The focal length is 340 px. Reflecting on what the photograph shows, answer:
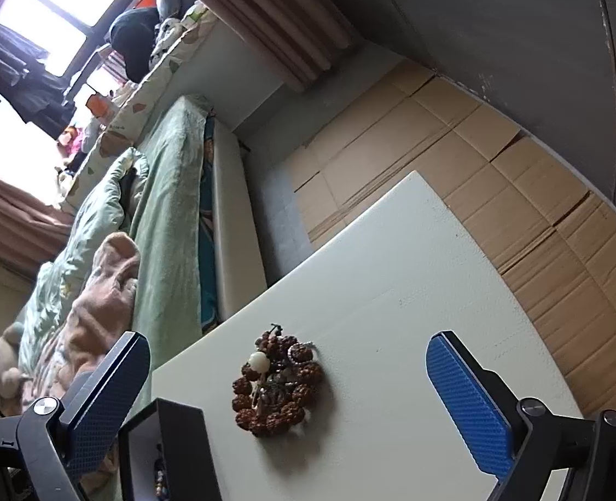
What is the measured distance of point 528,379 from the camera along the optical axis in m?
0.155

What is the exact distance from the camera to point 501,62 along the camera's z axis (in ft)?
1.821

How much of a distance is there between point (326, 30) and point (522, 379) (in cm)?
157.4

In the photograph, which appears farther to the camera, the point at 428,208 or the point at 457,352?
the point at 428,208

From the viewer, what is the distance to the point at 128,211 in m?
0.881

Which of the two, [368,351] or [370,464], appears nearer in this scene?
[370,464]

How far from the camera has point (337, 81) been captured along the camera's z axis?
1.388 m

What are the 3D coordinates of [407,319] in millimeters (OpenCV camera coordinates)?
(72, 50, 233)

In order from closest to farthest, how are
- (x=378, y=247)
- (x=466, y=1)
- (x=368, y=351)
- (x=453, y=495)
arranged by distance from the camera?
(x=453, y=495) → (x=368, y=351) → (x=378, y=247) → (x=466, y=1)

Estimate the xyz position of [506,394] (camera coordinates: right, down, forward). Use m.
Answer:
(0.053, 0.038, 0.072)

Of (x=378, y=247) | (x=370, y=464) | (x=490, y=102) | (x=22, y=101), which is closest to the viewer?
(x=370, y=464)

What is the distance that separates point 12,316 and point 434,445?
103.09 inches

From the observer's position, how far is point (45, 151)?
1861 millimetres

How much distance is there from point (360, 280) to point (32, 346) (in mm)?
1473

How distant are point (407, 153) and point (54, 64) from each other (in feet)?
8.588

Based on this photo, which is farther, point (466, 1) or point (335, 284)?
point (466, 1)

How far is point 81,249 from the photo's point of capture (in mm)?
824

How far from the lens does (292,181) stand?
4.092ft

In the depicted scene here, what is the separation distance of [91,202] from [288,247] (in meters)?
0.671

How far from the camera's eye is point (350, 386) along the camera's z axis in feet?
0.779

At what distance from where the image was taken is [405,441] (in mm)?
189

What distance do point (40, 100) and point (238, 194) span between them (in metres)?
1.652

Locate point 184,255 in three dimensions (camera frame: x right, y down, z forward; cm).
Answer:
(-26.3, 1.2, 68.7)
